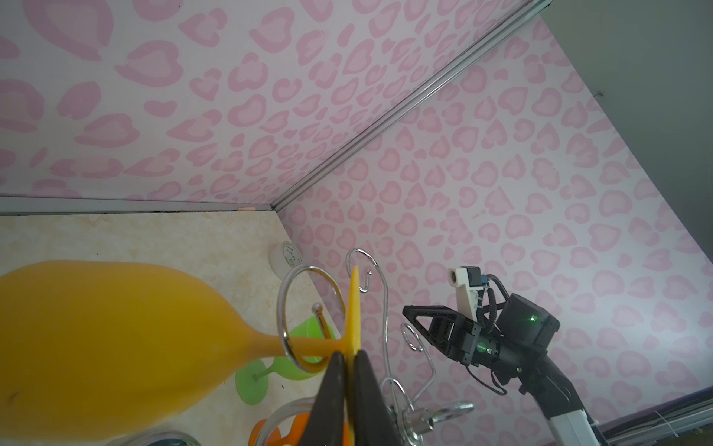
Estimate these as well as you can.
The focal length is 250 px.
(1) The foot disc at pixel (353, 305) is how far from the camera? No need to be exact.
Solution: 5 inches
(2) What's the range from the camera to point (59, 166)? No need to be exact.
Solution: 13 inches
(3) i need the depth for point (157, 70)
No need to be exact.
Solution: 12 inches
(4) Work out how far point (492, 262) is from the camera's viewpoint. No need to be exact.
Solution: 29 inches
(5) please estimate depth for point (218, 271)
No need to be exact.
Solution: 20 inches
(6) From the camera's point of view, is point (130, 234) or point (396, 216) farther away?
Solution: Point (396, 216)
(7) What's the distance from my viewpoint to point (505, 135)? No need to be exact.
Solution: 28 inches
